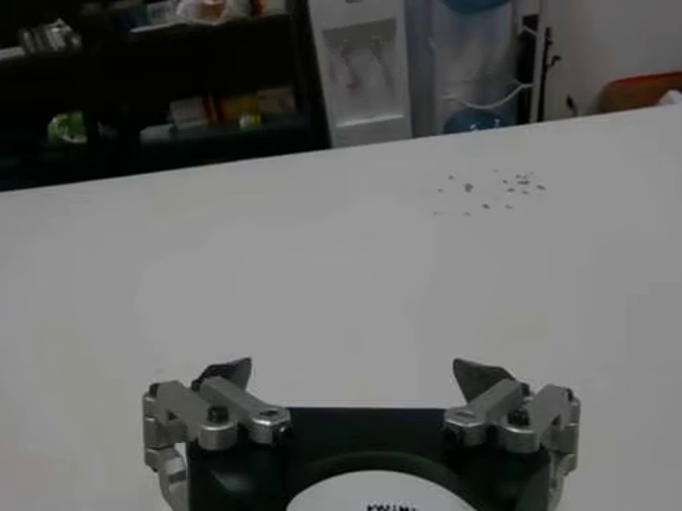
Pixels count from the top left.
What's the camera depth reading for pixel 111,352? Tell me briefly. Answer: Its depth is about 35.8 cm.
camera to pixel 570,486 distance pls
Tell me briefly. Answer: Looks like 22.6 cm.
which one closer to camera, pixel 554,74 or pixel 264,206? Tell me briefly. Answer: Pixel 264,206 is nearer the lens.
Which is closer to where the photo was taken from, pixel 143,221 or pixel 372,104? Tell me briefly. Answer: Pixel 143,221.
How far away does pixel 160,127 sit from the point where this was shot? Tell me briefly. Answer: 190.4 cm, roughly.
